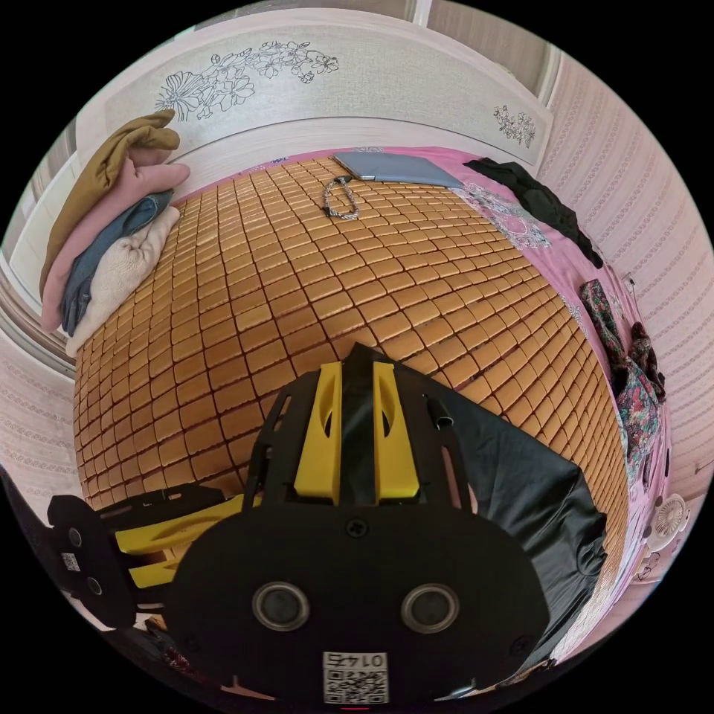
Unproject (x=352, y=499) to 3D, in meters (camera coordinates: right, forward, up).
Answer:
(-0.003, 0.123, -0.090)

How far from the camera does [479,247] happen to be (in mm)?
241

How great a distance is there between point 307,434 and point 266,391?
0.087 m

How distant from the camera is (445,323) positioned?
181mm

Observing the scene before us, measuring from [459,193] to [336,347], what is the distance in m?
0.444

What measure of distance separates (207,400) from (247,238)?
7.71 inches

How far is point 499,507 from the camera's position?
0.403 ft

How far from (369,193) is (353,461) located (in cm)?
35.9

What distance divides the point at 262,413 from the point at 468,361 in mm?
173

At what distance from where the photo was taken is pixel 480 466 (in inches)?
5.34

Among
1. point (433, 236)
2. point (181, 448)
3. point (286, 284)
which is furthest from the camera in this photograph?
point (433, 236)

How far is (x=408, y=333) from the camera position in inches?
6.82

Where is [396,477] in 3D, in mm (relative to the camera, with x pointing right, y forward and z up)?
(13, 61, -36)

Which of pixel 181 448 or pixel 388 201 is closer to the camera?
pixel 181 448

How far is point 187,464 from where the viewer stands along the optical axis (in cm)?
11.7

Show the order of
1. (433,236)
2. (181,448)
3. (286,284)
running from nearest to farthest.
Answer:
(181,448) < (286,284) < (433,236)

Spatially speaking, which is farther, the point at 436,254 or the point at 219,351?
the point at 436,254

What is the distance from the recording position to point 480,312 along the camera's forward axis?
0.192 m

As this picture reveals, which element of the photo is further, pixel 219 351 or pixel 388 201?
pixel 388 201

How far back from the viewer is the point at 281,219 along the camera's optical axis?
224 millimetres

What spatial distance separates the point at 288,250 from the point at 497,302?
24.1 cm

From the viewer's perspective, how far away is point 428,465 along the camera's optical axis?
63 mm

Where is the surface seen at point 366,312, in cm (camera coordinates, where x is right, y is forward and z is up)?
(0.8, 17.8, 4.6)
